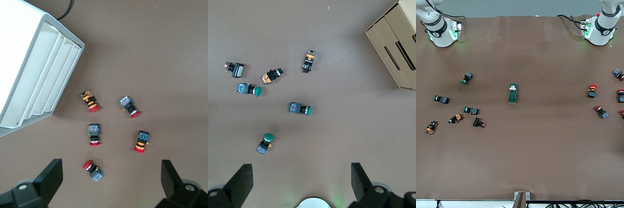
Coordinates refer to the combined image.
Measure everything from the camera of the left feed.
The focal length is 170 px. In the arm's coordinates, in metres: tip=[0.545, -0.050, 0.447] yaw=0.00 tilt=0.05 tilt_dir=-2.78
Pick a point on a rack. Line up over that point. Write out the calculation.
Rack: at (21, 83)
Going straight down, the gripper lands at: (125, 109)
Error right in the image: about -0.219 m
Error up in the image: about 0.094 m
Image right, in the arm's axes = (cos(yaw), sin(yaw)) = (cos(0.00), sin(0.00)) = (1.000, 0.000)
Image up, in the arm's axes = (-sin(yaw), cos(yaw)) = (0.000, 1.000)
Move = error right * image right + error up * image up = -0.219 * (1.000, 0.000) + 0.094 * (0.000, 1.000) = (-0.219, 0.094) m
New position = tip + move = (0.545, -0.050) + (-0.219, 0.094) = (0.326, 0.044) m
Length of the move = sqrt((-0.219)^2 + 0.094^2) = 0.238 m
Lined up before the move (within 0.02 m)? 0.238 >= 0.02, so no
